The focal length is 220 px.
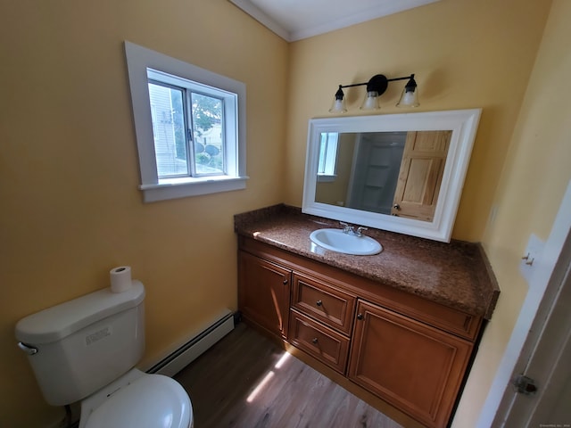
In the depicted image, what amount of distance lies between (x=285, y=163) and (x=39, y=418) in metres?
2.01

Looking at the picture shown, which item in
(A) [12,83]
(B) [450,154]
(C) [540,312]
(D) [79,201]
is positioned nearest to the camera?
(C) [540,312]

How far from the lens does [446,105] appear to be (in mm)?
1264

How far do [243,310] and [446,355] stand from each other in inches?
54.2

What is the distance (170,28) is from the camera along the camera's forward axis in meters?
1.09

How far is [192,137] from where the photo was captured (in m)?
1.37

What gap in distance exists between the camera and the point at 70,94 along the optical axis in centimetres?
86

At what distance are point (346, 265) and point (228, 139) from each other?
113 cm

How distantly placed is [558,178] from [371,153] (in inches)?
38.8

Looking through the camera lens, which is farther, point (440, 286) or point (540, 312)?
point (440, 286)

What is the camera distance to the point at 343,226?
5.67 feet

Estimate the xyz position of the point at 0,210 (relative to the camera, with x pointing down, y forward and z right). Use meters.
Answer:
(-0.01, 0.77, -0.99)

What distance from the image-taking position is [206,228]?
4.82ft

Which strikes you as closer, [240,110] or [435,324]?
[435,324]

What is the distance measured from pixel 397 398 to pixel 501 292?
32.1 inches

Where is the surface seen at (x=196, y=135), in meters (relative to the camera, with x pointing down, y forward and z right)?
(-0.50, 1.41, -0.56)

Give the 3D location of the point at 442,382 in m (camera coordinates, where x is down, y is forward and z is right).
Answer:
(0.79, 1.04, 0.74)

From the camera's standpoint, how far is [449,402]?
1.04 meters

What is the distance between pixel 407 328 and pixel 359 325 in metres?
0.24

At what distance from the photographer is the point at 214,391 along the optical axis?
1329 millimetres

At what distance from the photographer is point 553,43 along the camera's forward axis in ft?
2.88

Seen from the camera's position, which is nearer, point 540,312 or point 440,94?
point 540,312

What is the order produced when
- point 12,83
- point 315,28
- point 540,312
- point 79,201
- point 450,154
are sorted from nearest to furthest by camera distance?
1. point 540,312
2. point 12,83
3. point 79,201
4. point 450,154
5. point 315,28
